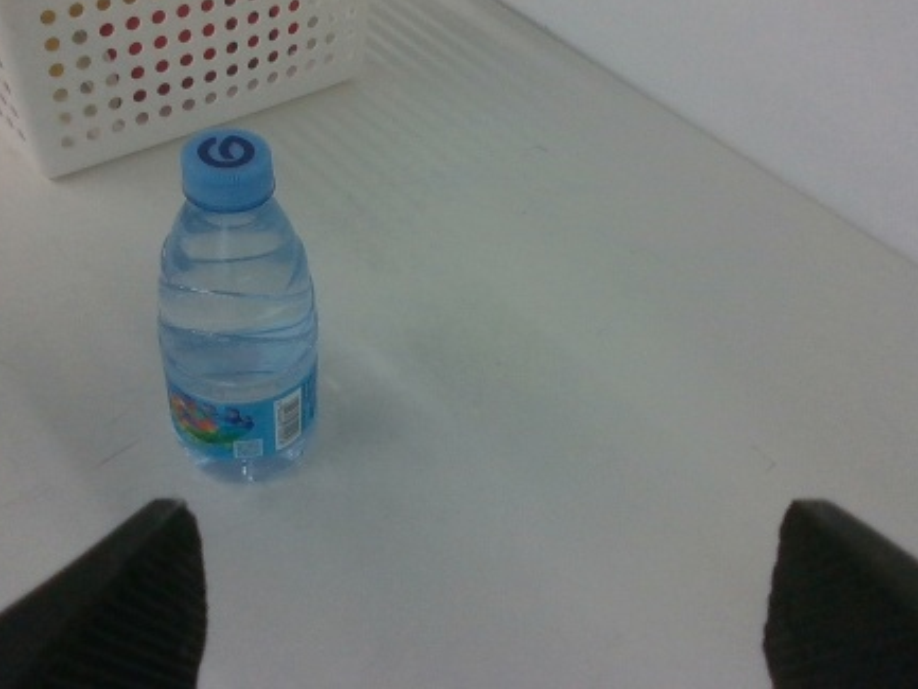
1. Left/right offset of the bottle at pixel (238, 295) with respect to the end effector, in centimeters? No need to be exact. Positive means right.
-8
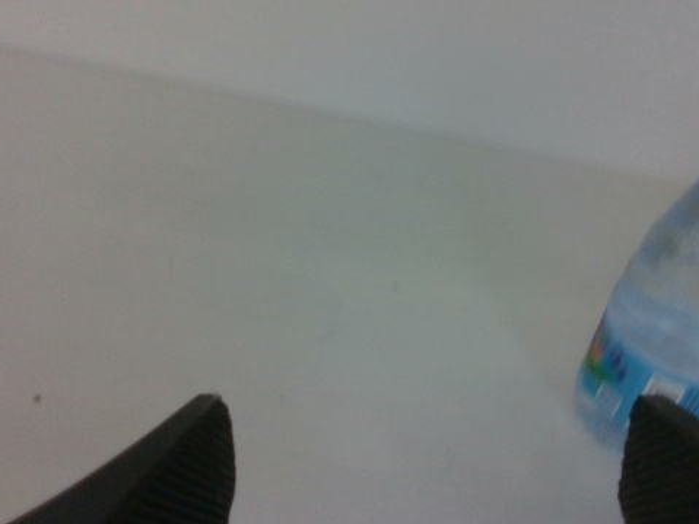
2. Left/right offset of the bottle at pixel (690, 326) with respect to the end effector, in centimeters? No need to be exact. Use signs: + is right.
10
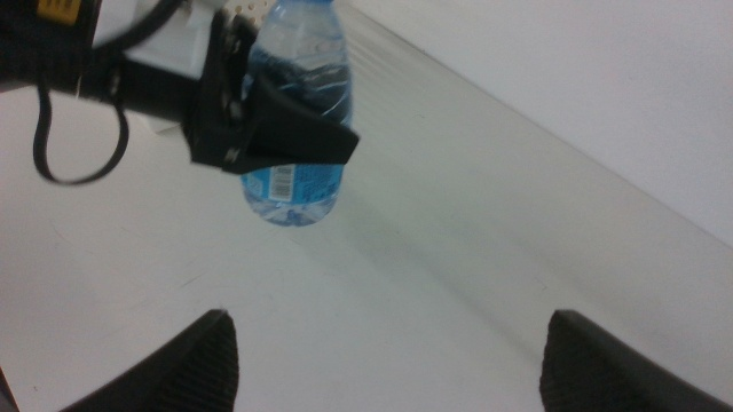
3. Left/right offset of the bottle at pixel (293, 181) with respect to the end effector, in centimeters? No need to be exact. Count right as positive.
-5
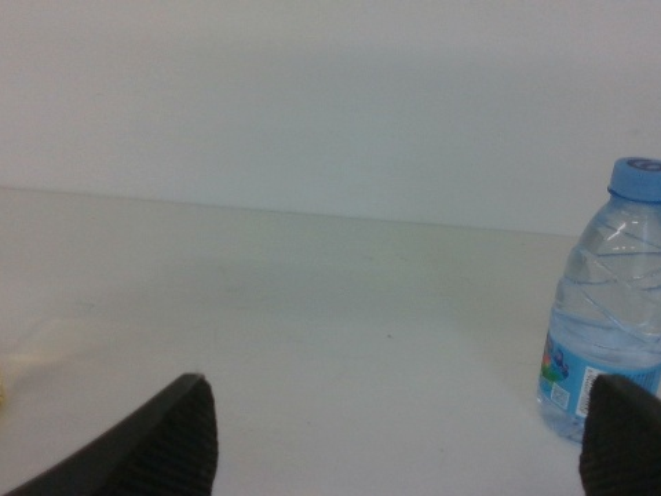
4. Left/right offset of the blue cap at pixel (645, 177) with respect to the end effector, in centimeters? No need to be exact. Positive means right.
12
